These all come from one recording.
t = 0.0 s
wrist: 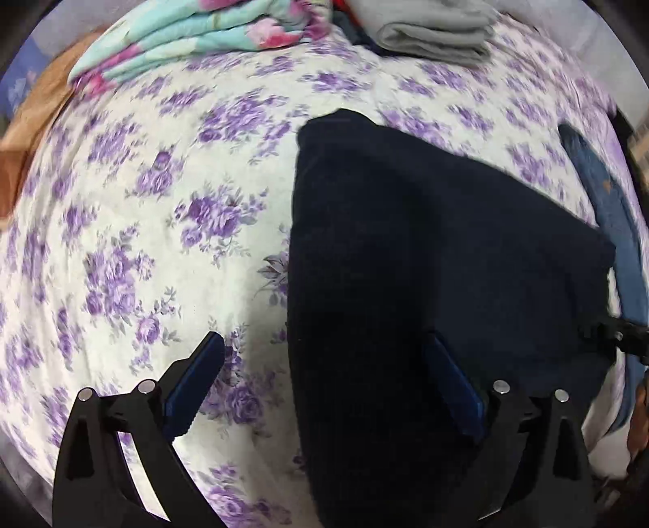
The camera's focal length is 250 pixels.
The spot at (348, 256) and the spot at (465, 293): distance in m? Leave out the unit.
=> 0.068
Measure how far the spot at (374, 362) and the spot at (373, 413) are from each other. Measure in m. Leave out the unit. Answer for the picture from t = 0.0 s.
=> 0.021
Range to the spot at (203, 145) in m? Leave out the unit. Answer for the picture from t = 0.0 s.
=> 0.168
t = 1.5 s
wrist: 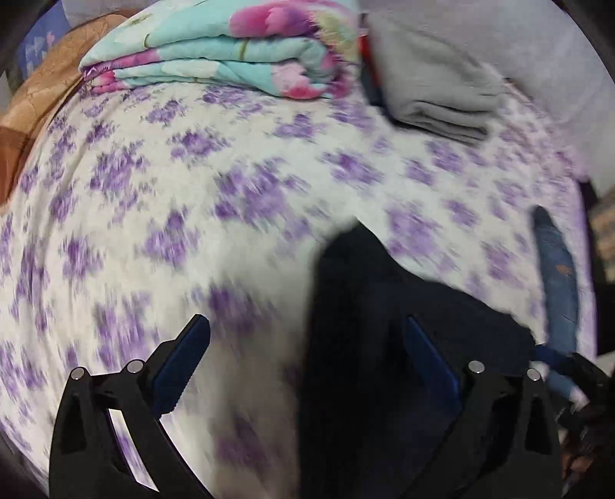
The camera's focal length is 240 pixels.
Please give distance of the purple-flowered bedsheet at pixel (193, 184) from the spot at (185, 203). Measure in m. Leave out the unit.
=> 0.021
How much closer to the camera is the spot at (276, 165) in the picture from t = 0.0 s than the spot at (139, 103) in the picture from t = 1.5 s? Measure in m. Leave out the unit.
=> 0.059
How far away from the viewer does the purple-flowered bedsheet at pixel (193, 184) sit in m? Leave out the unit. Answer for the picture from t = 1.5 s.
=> 0.197
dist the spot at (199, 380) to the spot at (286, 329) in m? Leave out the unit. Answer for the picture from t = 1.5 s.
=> 0.079
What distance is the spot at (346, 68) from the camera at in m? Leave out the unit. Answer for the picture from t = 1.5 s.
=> 0.222
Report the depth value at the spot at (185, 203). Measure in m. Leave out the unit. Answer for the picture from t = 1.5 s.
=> 0.190
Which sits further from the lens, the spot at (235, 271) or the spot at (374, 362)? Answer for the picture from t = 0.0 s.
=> spot at (235, 271)
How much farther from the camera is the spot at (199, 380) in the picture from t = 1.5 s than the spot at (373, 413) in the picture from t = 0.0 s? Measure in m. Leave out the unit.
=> 0.057
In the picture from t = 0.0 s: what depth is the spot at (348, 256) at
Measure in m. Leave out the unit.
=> 0.108
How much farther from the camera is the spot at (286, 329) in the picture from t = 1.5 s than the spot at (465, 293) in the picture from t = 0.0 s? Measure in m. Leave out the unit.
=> 0.053
